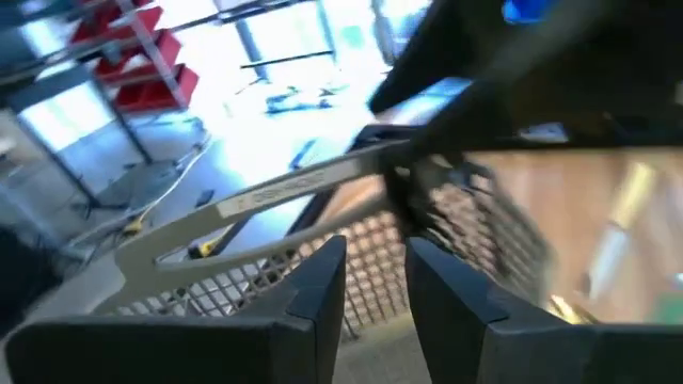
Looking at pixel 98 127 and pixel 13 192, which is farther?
pixel 98 127

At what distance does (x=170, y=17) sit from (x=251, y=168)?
1.959 metres

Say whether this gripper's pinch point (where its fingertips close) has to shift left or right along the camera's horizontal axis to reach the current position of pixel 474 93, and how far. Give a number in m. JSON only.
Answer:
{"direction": "right", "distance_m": 0.030}

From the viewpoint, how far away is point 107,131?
2.845 metres

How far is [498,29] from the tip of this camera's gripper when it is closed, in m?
0.108

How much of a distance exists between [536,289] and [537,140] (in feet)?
1.118

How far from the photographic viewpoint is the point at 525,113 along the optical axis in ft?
0.354

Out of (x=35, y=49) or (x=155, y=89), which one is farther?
(x=155, y=89)

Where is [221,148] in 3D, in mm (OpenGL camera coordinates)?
(-1016, 384, -2843)

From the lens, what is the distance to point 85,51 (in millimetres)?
2092

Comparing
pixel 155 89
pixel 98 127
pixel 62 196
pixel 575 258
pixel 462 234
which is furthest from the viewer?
pixel 155 89

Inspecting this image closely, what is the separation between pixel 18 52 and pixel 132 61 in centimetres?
124.3

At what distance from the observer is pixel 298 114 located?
2.996 m

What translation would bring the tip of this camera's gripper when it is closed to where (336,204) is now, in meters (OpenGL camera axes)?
(-0.023, 0.005, -0.438)

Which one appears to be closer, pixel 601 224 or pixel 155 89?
pixel 601 224

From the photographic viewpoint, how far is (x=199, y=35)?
11.287ft

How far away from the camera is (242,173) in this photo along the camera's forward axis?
7.773 ft

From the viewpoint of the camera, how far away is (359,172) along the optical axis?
0.787 feet

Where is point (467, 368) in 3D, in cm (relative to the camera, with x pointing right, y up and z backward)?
(2.3, -3.2, -6.4)

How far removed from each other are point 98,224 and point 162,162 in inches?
25.75

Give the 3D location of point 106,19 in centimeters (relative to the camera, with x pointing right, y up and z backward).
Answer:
(-204.1, 150.4, -292.4)

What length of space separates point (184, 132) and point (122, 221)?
128.4cm

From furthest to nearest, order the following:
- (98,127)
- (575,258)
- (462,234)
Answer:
(98,127), (575,258), (462,234)

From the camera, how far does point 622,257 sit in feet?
1.123

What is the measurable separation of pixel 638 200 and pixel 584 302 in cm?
15.9

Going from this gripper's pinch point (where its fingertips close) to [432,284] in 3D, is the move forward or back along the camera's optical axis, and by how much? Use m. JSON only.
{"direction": "back", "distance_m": 0.029}

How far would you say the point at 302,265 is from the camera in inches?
3.22
